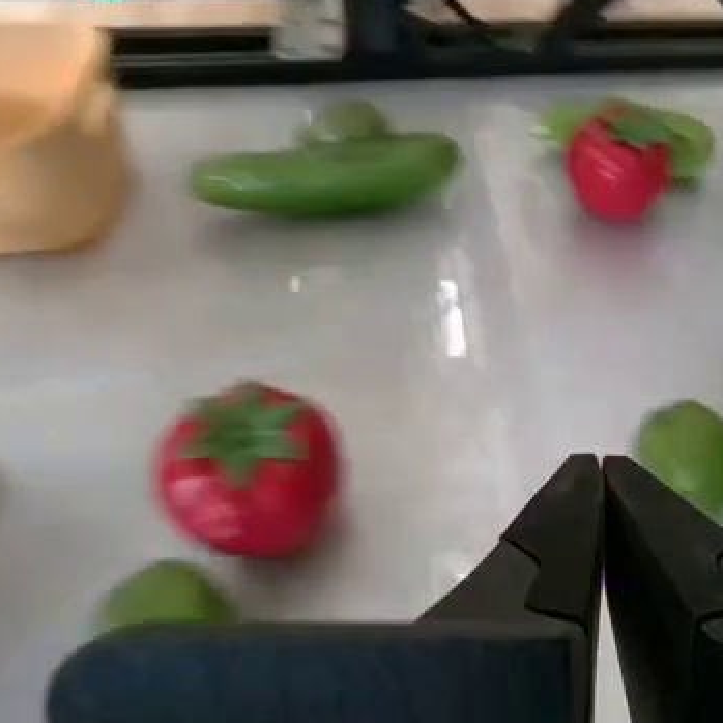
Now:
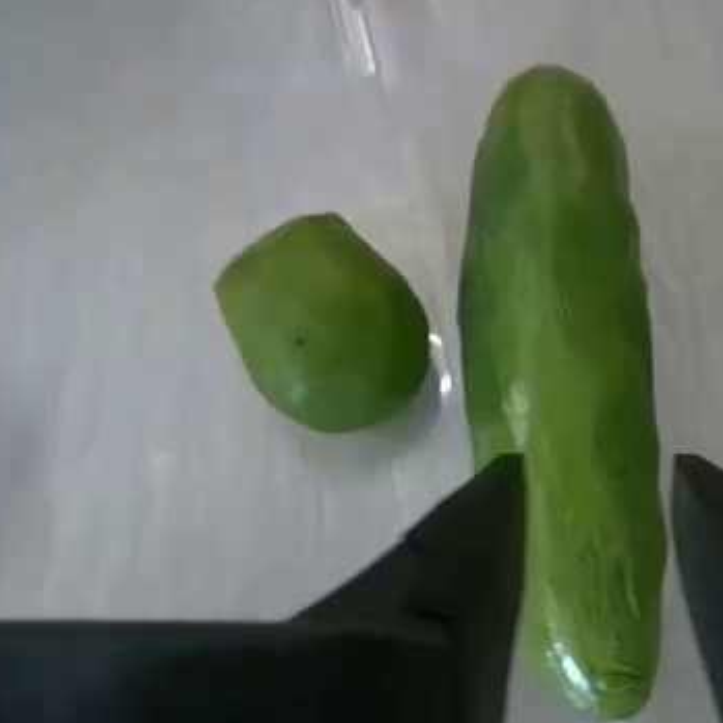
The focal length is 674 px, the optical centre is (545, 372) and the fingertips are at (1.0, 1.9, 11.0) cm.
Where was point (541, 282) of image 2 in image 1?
out of view
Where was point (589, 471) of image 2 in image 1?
out of view
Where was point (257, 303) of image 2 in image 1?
[674, 439]
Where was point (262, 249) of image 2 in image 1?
[668, 414]
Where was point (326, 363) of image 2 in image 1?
[710, 471]
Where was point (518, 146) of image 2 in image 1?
out of view
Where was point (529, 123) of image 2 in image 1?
out of view
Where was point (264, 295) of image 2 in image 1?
[677, 435]
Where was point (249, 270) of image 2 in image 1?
[665, 423]
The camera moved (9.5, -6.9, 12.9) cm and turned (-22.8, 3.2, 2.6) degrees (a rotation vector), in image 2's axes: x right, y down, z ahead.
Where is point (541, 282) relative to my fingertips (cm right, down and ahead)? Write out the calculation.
Match in image 1: out of view, so can't triangulate
Estimated depth: about 13.7 cm
Right of the camera = (x - centre x) * depth / focal length = (541 - 545) * 13.7 / 674 = -0.1 cm
Down from the camera = (y - centre y) * depth / focal length = (282 - 372) * 13.7 / 674 = -1.8 cm
From the fingertips = (right, down, depth) - fingertips = (-0.1, -1.8, 13.7) - (1.0, 1.9, 11.0) = (-1.1, -3.7, 2.7) cm
Between the fingers? no
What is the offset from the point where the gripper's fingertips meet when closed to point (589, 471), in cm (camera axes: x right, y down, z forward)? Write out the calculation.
Match in image 1: out of view, so can't triangulate
Estimated depth: about 12.9 cm
Right of the camera = (x - centre x) * depth / focal length = (589 - 545) * 12.9 / 674 = 0.8 cm
Down from the camera = (y - centre y) * depth / focal length = (471 - 372) * 12.9 / 674 = 1.9 cm
From the fingertips = (right, down, depth) - fingertips = (0.8, 1.9, 12.9) - (1.0, 1.9, 11.0) = (-0.2, 0.0, 1.9) cm
Between the fingers? no
